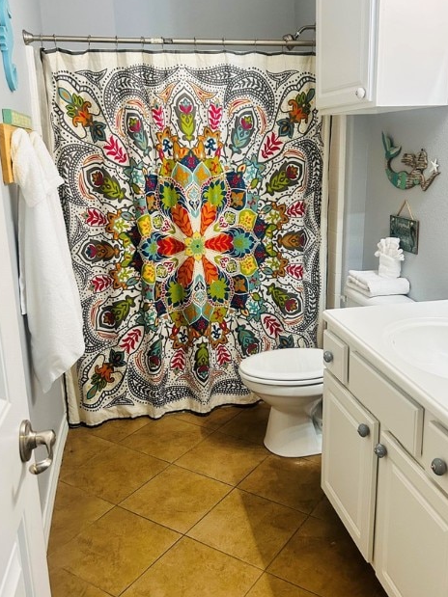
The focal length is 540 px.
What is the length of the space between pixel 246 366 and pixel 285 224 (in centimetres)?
76

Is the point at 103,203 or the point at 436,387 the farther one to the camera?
the point at 103,203

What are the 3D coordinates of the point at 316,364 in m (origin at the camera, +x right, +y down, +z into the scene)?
(0.42, 0.30, 2.46)

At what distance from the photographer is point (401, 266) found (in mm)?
2252

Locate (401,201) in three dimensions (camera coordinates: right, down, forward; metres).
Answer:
(0.73, -0.40, 2.21)

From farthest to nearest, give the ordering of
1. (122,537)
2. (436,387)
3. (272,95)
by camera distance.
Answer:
(272,95) → (122,537) → (436,387)

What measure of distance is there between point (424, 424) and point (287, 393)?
102cm

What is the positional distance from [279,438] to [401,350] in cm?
108

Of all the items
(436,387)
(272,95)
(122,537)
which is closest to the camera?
(436,387)

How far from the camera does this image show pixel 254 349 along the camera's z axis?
9.27 ft

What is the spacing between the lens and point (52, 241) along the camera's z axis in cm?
182

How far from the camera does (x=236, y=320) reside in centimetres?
278

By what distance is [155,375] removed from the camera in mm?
2767

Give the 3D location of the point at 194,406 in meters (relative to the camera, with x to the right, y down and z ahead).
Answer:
(-0.15, 0.57, 2.86)

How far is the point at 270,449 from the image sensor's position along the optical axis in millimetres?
2490

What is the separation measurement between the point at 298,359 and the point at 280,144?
1030 mm

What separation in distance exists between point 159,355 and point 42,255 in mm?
1063

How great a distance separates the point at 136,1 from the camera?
2858 mm

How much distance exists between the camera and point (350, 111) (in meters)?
2.00

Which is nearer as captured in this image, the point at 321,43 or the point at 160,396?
the point at 321,43

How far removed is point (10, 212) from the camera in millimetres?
1782

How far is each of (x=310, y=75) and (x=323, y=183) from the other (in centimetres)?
50
